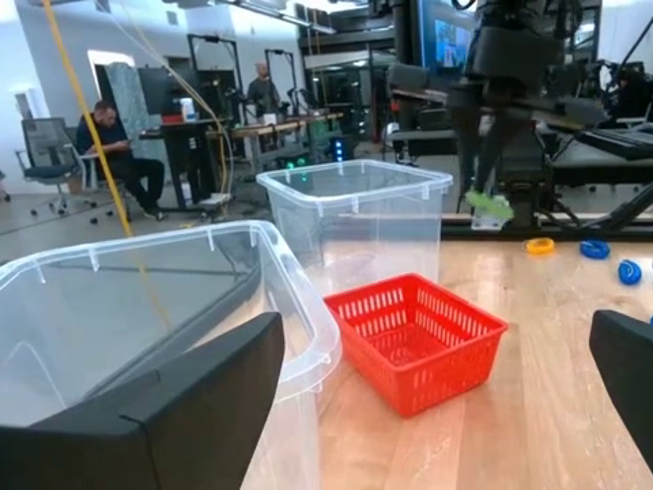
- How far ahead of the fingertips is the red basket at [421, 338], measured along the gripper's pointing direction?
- 29 centimetres
